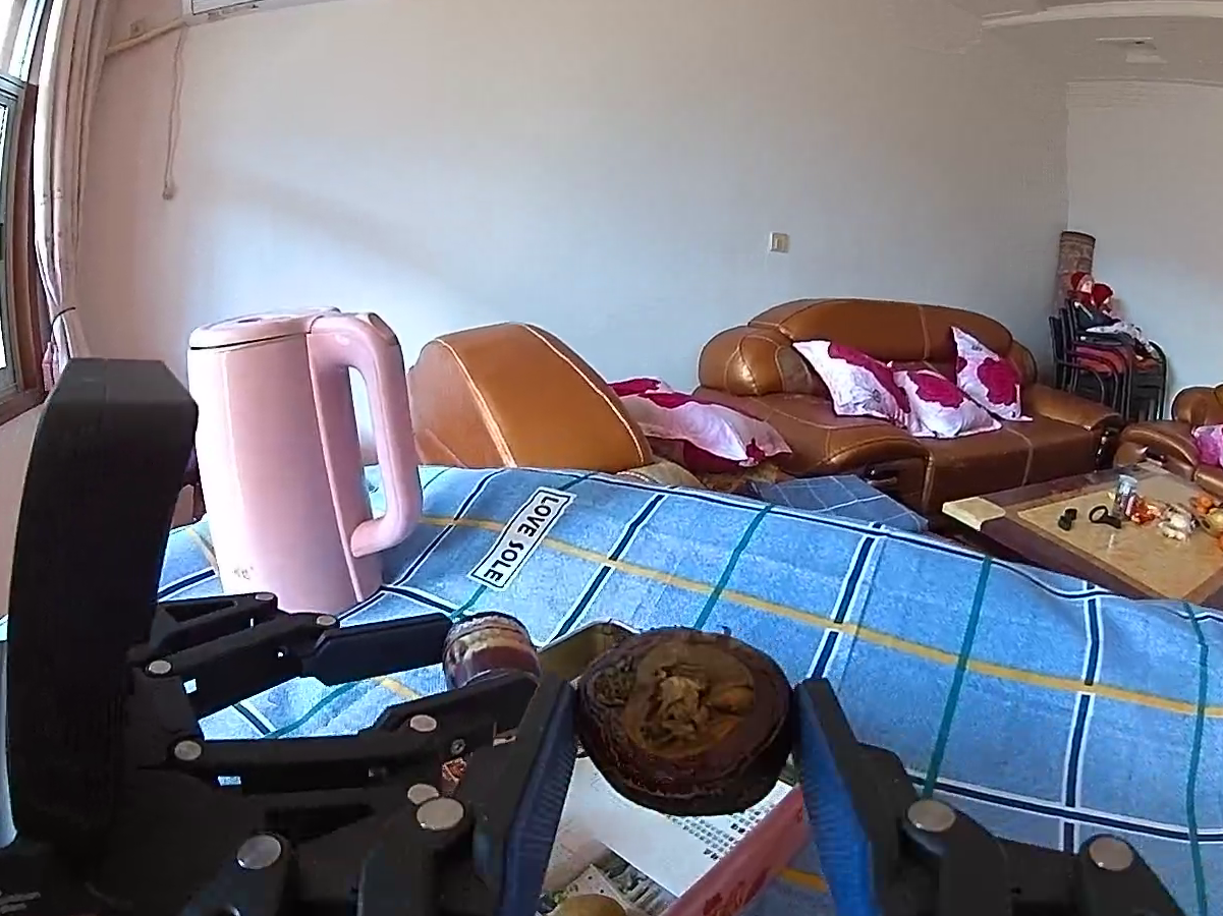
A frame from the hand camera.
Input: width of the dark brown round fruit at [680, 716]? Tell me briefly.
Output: 3.9 cm
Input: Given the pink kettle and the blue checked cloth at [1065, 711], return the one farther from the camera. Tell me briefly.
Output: Looks like the pink kettle.
